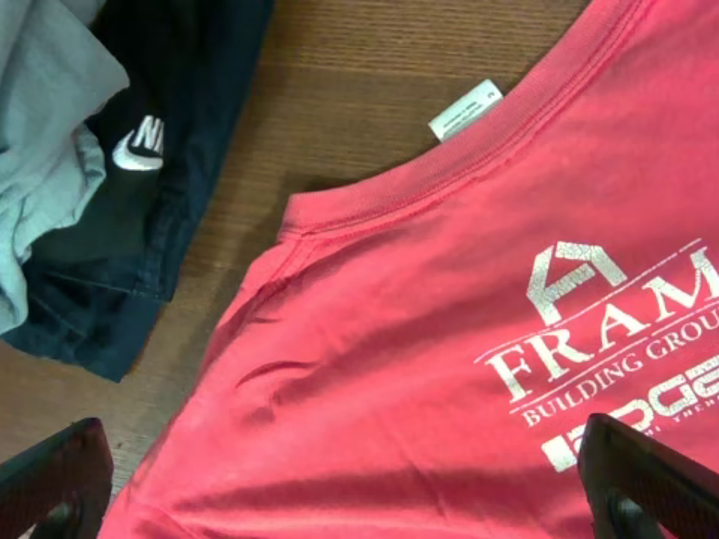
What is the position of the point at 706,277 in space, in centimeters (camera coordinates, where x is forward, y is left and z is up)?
(20.8, -14.7, -0.4)

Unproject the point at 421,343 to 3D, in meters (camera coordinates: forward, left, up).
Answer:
(0.225, -0.028, -0.034)

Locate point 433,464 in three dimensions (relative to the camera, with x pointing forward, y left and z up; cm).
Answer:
(22.8, -3.4, -9.1)

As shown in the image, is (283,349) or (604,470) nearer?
(604,470)

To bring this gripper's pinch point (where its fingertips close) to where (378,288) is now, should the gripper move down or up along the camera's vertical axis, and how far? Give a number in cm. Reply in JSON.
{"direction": "up", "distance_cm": 2.5}

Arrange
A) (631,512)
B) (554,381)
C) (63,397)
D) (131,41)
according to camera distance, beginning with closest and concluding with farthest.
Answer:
1. (631,512)
2. (131,41)
3. (554,381)
4. (63,397)

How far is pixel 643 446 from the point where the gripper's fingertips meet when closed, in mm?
52

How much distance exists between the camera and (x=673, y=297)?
8.28 inches

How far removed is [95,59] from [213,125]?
0.06 meters

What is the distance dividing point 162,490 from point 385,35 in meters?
0.24

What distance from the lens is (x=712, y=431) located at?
21.0 cm

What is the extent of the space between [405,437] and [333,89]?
0.17 meters

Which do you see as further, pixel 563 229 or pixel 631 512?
pixel 563 229

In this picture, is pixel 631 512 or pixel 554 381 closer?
pixel 631 512

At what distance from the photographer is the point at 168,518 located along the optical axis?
239 millimetres

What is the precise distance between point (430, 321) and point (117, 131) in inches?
6.24

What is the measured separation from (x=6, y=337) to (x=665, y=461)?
0.916 feet

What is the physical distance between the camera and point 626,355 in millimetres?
214

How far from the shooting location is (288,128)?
0.773 feet

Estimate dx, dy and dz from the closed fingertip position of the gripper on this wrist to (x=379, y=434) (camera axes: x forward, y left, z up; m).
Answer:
(0.135, -0.013, -0.044)

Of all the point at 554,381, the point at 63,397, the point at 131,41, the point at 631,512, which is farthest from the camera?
the point at 63,397

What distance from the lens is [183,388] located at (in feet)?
0.82

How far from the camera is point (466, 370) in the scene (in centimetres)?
22.2

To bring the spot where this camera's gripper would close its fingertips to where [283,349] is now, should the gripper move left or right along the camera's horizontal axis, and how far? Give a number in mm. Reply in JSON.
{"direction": "left", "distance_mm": 33}

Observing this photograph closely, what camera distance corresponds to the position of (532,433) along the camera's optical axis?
220 mm

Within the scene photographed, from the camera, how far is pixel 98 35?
0.19 meters

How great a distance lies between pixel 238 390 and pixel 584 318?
0.531 ft
